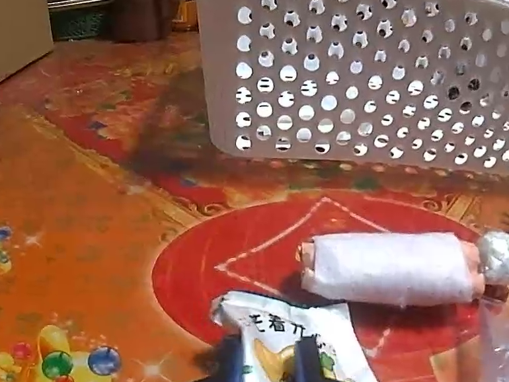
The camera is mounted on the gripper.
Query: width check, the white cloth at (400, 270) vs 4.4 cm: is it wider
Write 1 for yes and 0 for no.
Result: 0
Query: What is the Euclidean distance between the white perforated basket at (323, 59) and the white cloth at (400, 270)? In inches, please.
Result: Approximately 4.5 in.
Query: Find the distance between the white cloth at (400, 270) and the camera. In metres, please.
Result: Roughly 0.150 m.
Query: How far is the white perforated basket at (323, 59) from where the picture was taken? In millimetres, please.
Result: It's about 190 mm away.
